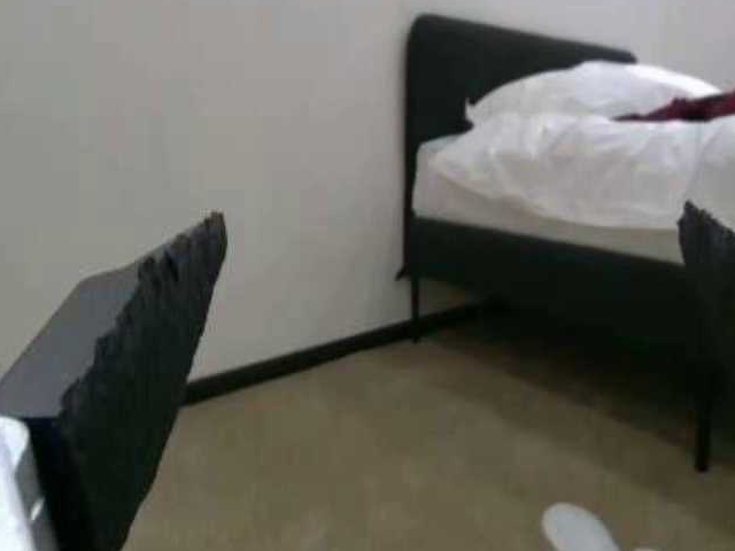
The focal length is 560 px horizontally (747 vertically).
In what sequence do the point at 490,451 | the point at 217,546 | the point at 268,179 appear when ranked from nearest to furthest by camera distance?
the point at 217,546 → the point at 490,451 → the point at 268,179

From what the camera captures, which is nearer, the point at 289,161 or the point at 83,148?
the point at 83,148

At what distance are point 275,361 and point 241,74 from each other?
2.002 ft

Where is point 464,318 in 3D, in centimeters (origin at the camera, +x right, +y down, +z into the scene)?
(36.7, 11.9, 207.9)

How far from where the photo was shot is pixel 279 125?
157.8 centimetres

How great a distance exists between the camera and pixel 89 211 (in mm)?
1329

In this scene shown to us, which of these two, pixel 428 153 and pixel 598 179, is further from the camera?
pixel 428 153

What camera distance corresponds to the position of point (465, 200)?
1.605m

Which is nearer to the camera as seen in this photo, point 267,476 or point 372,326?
point 267,476

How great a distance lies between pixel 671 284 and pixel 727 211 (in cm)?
17.0

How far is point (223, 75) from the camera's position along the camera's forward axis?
1.470 metres

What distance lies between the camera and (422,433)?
134.1cm

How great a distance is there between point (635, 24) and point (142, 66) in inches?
88.78

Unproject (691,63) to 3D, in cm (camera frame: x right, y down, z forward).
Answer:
(181.0, -88.6, 292.8)

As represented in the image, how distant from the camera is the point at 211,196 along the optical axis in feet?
4.878

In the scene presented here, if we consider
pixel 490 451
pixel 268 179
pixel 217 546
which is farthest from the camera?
pixel 268 179

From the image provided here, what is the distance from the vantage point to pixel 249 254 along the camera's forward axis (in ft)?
5.154

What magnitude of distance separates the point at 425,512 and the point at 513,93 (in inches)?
43.58

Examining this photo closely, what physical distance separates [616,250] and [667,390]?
1.458 feet

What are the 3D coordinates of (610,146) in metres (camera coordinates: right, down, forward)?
(0.567, -0.226, 1.250)

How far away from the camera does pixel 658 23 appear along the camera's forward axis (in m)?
2.687

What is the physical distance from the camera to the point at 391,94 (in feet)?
5.862

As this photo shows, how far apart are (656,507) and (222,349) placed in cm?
108.7
